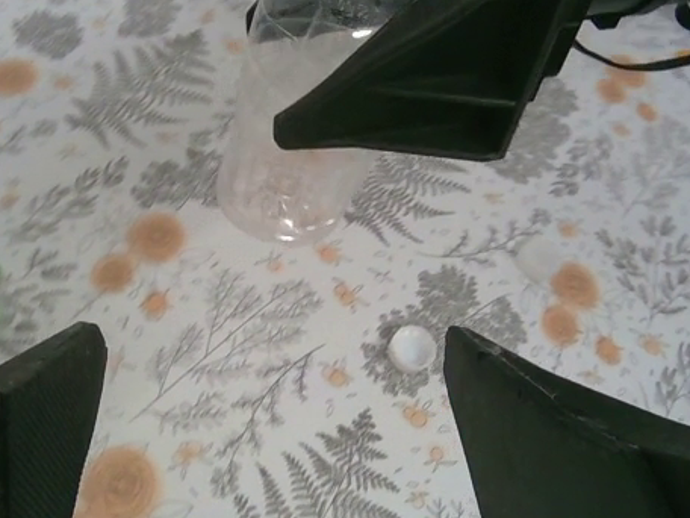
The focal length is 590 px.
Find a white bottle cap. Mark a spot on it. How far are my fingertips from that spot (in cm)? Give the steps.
Where the fingertips would meet: at (271, 336), depth ~ 14.9 cm
White bottle cap: at (409, 346), depth ~ 40.7 cm
Forward = object depth - fingertip depth = 40.7 - 14.9 = 25.8 cm
Right of the fingertips ~ 9.7 cm
Down from the fingertips ~ 3.9 cm
Distance = sqrt(forward**2 + right**2 + down**2) = sqrt(25.8**2 + 9.7**2 + 3.9**2) = 27.8 cm
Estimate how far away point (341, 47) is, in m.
0.192
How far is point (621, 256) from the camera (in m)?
0.484
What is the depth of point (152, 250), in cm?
42.8
